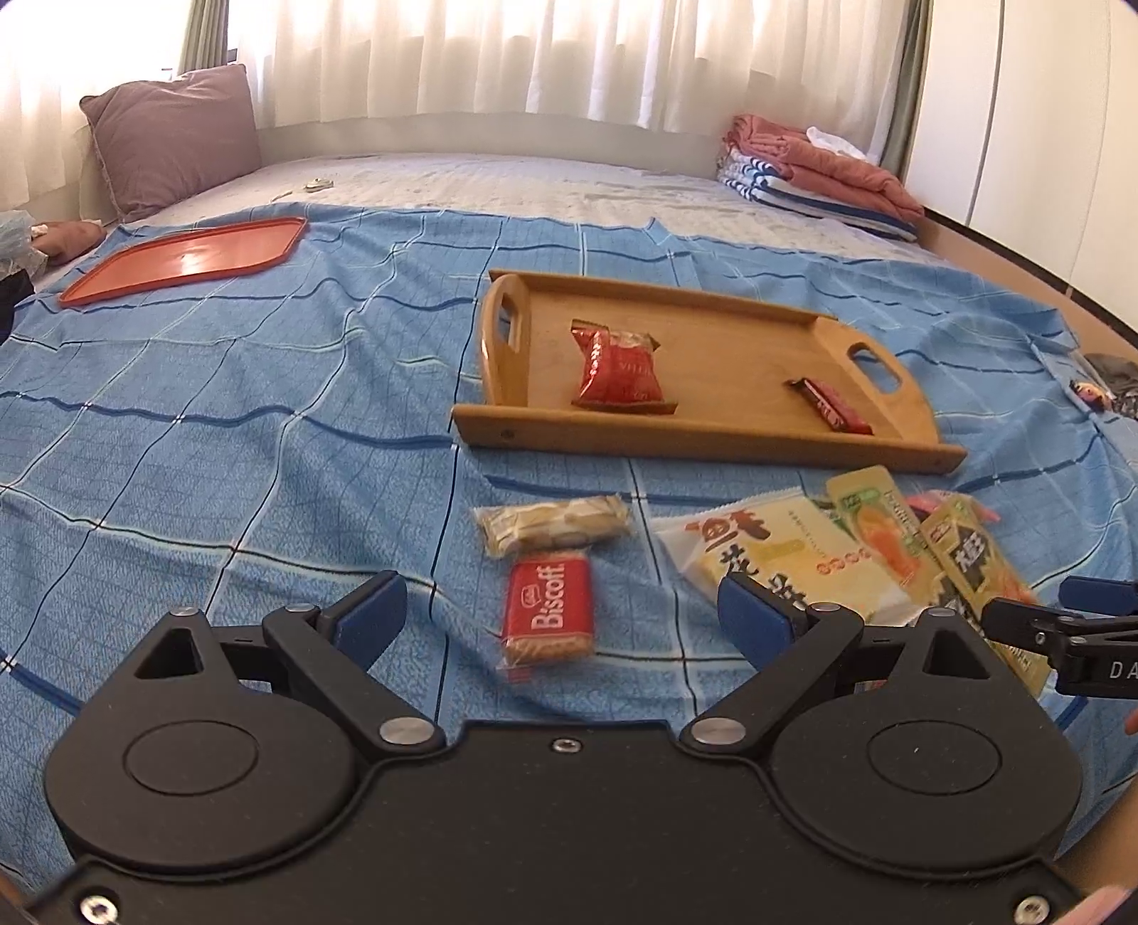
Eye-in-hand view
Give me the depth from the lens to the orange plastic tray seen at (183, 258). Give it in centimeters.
approx. 56.0 centimeters

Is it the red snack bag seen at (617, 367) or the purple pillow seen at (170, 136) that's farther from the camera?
the purple pillow

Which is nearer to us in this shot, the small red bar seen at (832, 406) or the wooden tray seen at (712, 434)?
the wooden tray

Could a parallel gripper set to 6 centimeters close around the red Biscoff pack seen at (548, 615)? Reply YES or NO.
YES

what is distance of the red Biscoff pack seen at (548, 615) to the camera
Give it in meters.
approx. 0.200 meters

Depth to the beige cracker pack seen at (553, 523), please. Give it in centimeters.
approx. 24.1 centimeters

